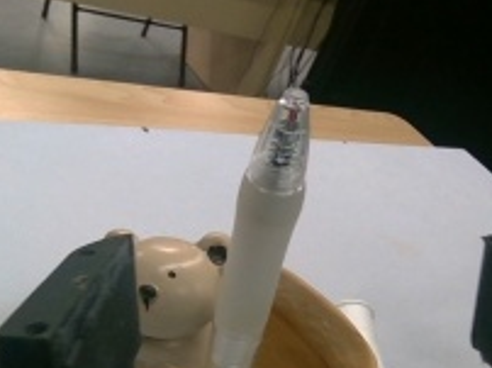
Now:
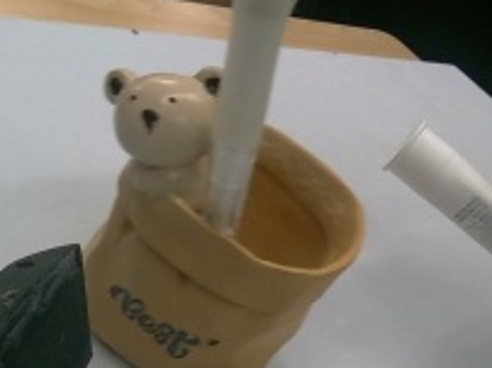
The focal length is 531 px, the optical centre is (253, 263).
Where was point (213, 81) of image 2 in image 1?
[217, 250]
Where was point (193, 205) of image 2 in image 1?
out of view
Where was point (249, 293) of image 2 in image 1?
out of view
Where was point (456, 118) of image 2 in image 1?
[468, 206]
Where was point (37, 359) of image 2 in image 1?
on the gripper
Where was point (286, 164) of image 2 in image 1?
[294, 304]
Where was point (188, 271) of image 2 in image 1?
out of view
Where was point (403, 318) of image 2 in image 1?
out of view
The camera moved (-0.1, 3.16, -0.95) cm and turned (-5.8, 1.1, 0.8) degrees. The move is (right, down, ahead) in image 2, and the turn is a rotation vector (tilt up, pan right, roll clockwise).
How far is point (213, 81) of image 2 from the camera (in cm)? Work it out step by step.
In image 1: (217, 250)
Lens distortion: small
Corrected for the turn = (217, 250) rotated by (5.8, -1.1, -0.8) degrees = (206, 196)
Shift in y = 196 - 81 = 115 px
Pixels from centre = 196 - 263 = -67 px
Depth = (focal length · move down - pixels from centre · move ahead) / shift = (531 · 3.16 - (-67) · (-0.95)) / 115 = (1677.96 - 63.65) / 115 = 1614.31 / 115 = 14.0 cm
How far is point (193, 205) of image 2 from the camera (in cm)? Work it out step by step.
In image 1: out of view, so can't triangulate
Estimated depth ≈ 14.9 cm
